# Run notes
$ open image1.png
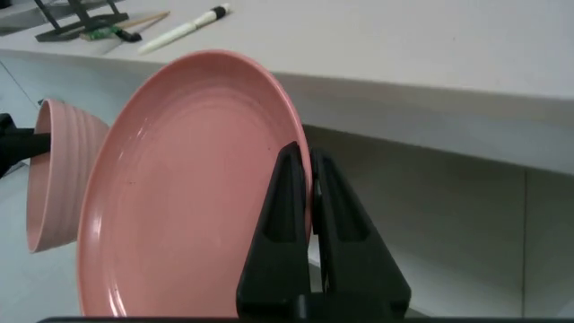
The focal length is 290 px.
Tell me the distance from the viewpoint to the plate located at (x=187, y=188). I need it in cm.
roughly 16.6 cm
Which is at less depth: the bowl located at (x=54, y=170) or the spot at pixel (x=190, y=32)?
the bowl located at (x=54, y=170)
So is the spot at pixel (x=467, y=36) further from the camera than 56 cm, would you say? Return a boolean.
false
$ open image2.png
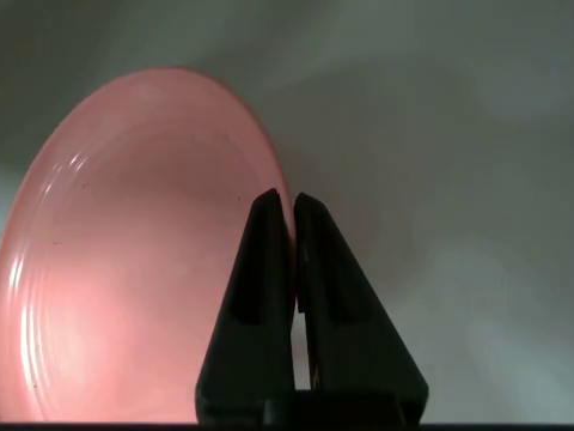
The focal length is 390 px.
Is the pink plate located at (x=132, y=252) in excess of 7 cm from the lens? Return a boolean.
true
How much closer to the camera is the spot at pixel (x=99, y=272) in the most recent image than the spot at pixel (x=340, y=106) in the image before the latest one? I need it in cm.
7.7 cm
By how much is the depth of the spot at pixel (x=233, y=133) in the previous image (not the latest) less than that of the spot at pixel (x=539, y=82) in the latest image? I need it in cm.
8.3 cm
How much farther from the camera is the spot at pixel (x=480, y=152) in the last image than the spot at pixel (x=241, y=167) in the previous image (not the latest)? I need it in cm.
6.7 cm
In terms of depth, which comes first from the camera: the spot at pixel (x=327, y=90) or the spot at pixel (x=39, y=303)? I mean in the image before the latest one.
the spot at pixel (x=327, y=90)
